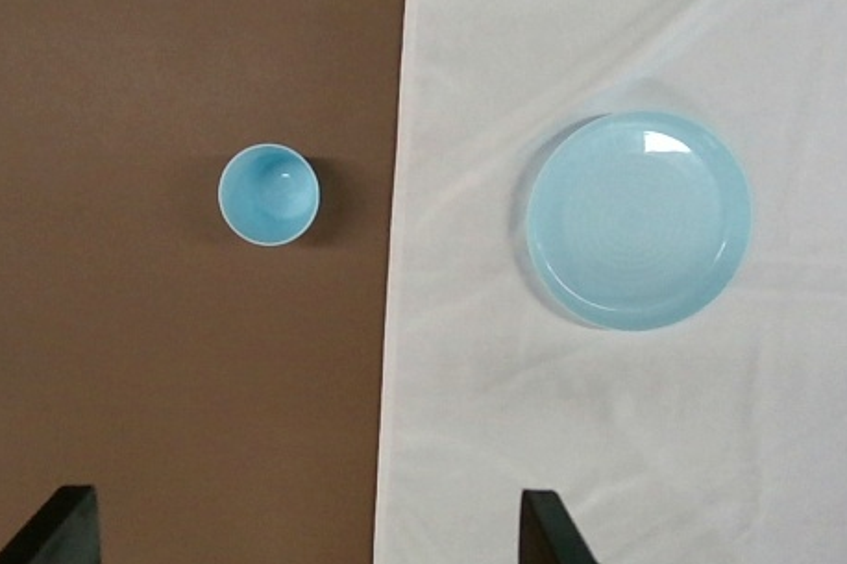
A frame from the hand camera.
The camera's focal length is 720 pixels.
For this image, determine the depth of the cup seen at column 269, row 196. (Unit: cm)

62.0 cm

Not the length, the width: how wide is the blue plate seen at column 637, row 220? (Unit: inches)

7.4 in

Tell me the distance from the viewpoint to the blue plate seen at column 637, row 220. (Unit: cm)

60.3 cm

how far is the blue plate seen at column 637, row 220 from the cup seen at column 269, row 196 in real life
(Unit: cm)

31.3 cm

